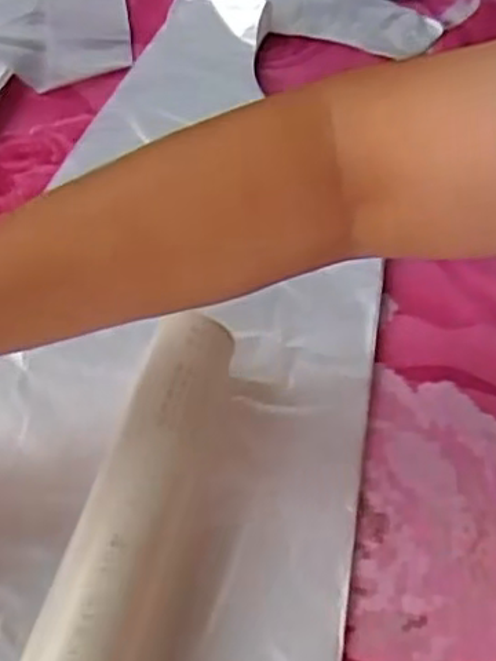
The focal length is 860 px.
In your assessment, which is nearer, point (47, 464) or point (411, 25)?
point (47, 464)

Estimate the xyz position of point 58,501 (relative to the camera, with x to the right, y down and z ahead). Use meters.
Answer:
(-0.083, 0.073, 0.394)

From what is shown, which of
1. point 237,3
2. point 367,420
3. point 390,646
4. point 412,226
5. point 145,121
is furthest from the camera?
point 237,3

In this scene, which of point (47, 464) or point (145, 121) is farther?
point (145, 121)

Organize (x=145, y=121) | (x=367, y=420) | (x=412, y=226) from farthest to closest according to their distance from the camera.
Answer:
(x=145, y=121), (x=367, y=420), (x=412, y=226)

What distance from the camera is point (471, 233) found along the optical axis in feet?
1.02

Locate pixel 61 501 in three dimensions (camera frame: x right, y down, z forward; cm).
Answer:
(-8.2, 7.3, 39.4)

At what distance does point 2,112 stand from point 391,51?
269mm

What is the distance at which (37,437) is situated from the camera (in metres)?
0.41

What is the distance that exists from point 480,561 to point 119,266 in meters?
0.21

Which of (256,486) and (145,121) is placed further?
(145,121)

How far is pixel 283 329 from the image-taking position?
0.45m

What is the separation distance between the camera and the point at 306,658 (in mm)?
366

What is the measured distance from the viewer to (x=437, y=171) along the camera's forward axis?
29.9cm

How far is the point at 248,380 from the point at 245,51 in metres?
0.25

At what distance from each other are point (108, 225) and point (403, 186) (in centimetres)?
10.8

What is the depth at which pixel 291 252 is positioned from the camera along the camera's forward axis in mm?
331

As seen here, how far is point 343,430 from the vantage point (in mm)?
422

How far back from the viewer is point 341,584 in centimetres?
38.6

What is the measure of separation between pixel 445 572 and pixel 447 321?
5.20 inches

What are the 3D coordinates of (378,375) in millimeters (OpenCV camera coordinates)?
(66, 21, 441)

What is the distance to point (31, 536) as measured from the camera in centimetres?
38.5

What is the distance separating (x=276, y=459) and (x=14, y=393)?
0.423 ft
